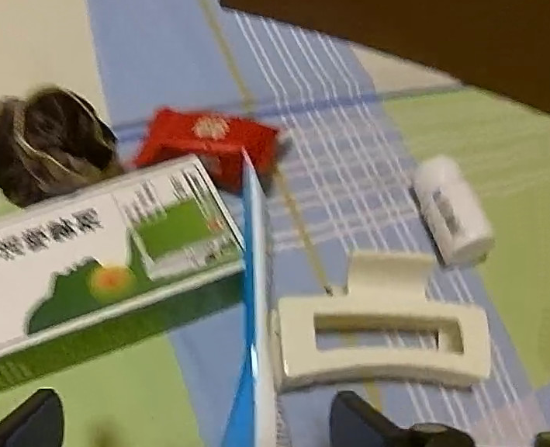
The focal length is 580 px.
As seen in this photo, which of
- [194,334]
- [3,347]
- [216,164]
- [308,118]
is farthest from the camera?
[308,118]

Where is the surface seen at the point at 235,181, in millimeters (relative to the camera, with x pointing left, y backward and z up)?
(17, -254, 18)

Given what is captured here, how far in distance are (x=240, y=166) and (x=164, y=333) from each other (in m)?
0.078

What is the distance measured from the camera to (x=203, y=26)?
32.0cm

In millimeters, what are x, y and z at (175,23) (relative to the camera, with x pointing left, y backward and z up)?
(55, -318, 116)

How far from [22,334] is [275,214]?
12.5 centimetres

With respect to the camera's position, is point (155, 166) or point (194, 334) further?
point (155, 166)

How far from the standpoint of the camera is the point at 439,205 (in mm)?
258

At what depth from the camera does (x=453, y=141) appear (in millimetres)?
309

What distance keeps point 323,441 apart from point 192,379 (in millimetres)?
56

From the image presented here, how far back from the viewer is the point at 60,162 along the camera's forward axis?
21.7 cm

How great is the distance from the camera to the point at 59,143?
22.0cm

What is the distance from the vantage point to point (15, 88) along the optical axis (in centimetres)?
27.4

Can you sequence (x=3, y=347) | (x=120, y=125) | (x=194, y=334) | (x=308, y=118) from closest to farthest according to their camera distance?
(x=3, y=347)
(x=194, y=334)
(x=120, y=125)
(x=308, y=118)

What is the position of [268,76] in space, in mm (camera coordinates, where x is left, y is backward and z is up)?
(2, -308, 80)

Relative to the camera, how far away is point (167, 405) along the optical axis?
8.22 inches

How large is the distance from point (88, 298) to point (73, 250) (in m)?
0.021

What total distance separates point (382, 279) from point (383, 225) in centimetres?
5.6

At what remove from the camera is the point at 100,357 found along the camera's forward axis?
0.699 feet

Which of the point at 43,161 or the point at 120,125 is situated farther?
the point at 120,125

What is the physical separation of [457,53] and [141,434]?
26.7cm

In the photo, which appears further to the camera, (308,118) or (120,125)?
(308,118)

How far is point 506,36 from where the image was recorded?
0.300m
